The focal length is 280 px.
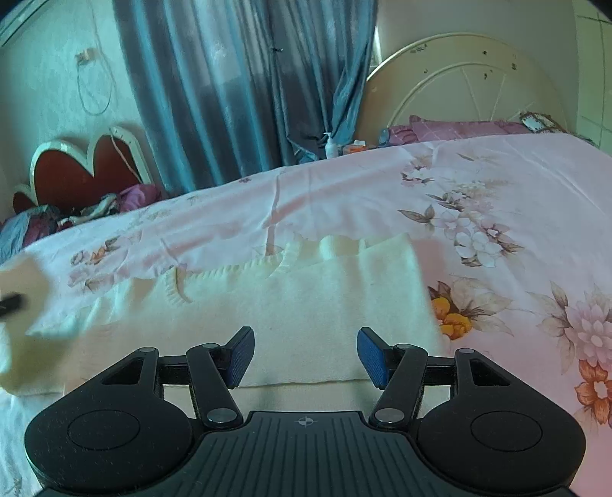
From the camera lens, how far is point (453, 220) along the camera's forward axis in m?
0.328

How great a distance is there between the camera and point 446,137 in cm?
127.3

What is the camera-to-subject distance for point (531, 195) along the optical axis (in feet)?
1.094

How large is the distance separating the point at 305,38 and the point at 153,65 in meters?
0.790

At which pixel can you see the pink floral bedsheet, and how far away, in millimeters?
[497, 184], 370 millimeters

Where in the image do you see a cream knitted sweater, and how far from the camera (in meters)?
(306, 306), 0.255 meters

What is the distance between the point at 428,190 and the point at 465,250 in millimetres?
139

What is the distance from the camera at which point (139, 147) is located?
4.398 ft

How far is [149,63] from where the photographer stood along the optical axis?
1027 mm

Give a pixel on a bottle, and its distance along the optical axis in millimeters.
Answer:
(331,145), 1376 millimeters

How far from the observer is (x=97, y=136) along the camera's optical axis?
4.059 ft

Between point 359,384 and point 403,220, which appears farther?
point 403,220

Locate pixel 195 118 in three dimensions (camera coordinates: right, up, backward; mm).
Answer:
(-586, 770, -1279)

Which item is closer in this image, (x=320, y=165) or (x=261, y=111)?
(x=320, y=165)

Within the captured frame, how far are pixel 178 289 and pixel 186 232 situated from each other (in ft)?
0.412

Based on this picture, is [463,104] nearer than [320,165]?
No

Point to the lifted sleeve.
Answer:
(23, 279)

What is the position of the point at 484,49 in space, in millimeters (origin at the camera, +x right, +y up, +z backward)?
(1071, 1302, -1097)

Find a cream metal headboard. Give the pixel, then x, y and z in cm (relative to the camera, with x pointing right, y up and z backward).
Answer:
[466,92], at (96.0, 103.7, -128.6)

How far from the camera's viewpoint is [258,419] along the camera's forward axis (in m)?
0.056

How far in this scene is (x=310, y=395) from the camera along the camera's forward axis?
0.625 ft

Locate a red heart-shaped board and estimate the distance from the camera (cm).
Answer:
(84, 168), 131.6 cm

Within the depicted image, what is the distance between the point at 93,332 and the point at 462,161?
0.631 m
